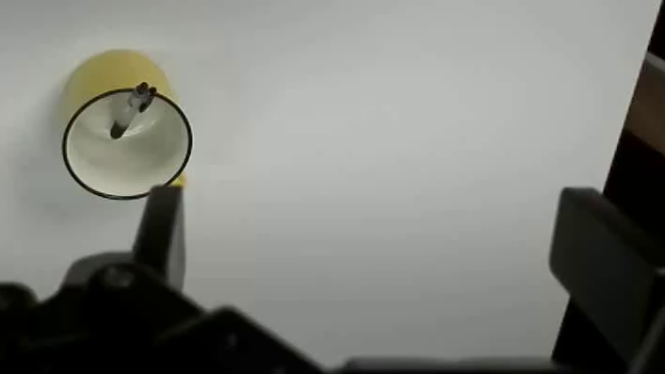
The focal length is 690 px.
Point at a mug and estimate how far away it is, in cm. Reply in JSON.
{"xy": [129, 138], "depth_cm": 57.7}
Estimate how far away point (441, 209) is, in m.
0.735
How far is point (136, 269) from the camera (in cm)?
11.8
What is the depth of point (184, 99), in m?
0.598
